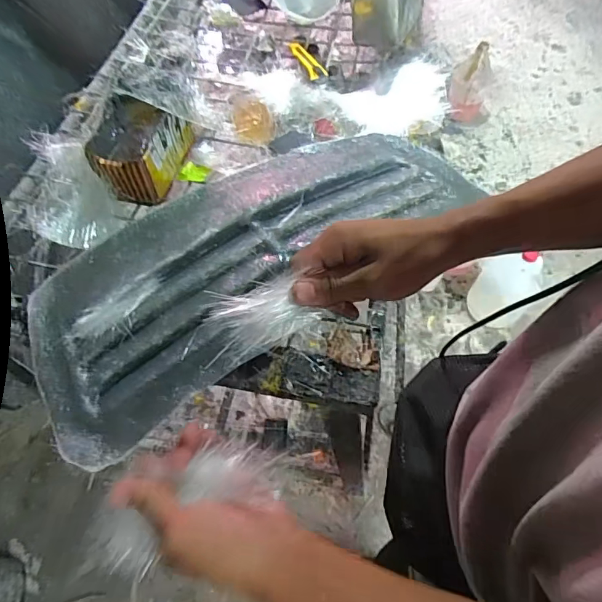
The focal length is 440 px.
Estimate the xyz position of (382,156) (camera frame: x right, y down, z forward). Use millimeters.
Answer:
(132, -235, 719)

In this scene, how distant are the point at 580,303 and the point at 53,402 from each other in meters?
0.522

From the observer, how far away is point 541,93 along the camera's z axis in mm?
1888

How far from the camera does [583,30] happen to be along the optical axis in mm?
2060

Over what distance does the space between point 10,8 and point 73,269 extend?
4.200 feet

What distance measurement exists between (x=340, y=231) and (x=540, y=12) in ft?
8.120

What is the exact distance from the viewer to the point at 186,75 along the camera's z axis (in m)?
0.873

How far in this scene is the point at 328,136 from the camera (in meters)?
0.797

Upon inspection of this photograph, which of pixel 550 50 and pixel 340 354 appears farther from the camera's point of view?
pixel 550 50

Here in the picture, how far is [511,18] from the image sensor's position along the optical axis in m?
2.093

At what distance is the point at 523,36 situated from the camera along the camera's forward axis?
2.051 m

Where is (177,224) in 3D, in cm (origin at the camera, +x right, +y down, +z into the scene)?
(-17.3, -10.6, 62.1)

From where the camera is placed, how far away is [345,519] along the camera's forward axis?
46.60 inches

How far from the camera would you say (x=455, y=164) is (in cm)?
171.8

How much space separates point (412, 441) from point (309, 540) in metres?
0.198

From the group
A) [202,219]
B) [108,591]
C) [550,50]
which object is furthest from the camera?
[550,50]

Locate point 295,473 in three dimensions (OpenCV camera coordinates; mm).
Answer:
(-16, 477, 1225)

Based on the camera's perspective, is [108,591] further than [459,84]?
No

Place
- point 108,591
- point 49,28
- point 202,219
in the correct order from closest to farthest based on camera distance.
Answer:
point 202,219 → point 108,591 → point 49,28

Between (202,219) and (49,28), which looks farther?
(49,28)

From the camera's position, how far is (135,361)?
52.2cm

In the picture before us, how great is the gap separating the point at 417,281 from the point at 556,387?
116 millimetres

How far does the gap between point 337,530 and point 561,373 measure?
1.052 meters
